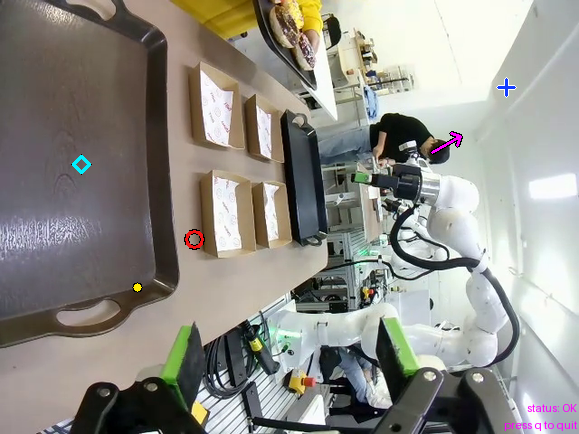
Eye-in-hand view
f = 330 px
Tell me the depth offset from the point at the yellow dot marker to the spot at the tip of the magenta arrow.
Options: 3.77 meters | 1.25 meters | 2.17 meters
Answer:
3.77 meters
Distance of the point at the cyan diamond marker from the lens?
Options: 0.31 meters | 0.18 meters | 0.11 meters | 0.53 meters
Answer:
0.31 meters
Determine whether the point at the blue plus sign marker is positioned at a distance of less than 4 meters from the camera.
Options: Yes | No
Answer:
Yes
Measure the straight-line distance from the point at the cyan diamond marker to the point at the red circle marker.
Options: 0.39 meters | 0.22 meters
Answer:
0.22 meters
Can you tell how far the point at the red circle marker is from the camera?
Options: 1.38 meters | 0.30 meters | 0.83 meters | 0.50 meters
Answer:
0.50 meters
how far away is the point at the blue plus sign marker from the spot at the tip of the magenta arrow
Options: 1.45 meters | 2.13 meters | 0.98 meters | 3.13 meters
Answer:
1.45 meters
